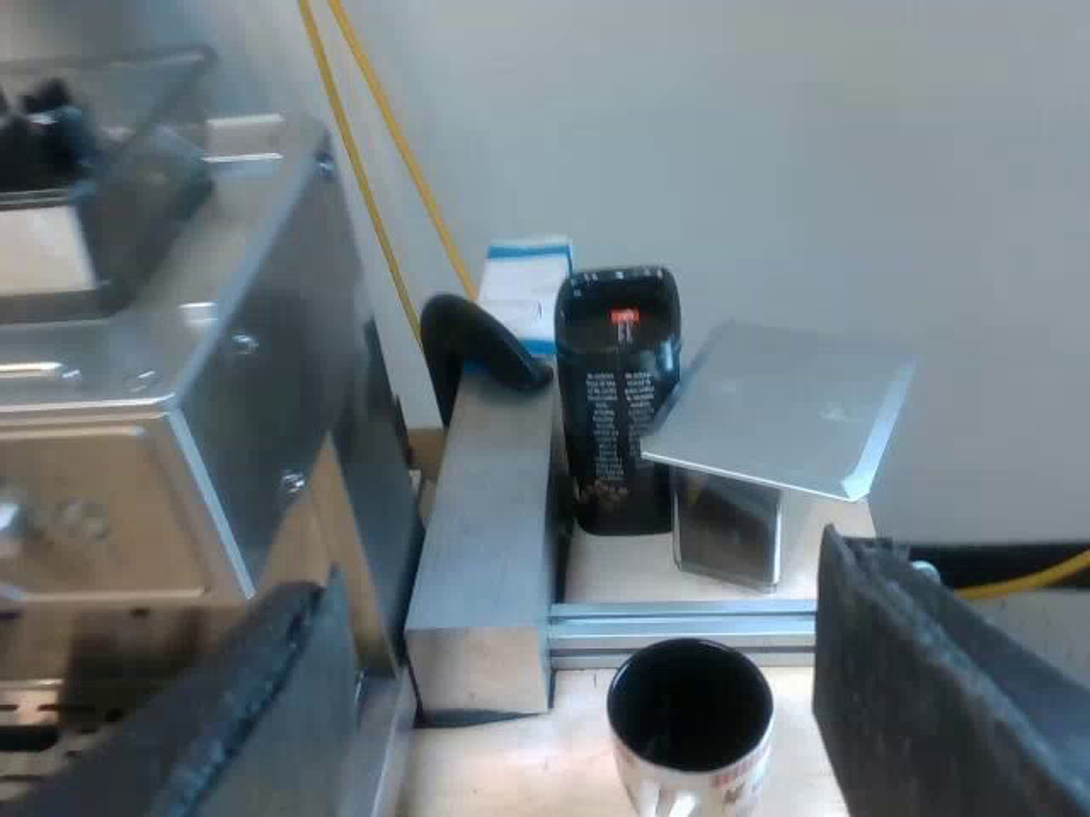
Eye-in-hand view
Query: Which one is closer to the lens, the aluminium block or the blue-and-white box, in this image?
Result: The aluminium block
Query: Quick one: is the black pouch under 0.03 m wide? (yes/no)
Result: No
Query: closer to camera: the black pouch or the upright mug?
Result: The upright mug
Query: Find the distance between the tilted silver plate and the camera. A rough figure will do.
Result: Around 0.65 m
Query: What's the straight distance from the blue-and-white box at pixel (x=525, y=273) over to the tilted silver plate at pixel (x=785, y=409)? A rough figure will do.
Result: Around 0.34 m
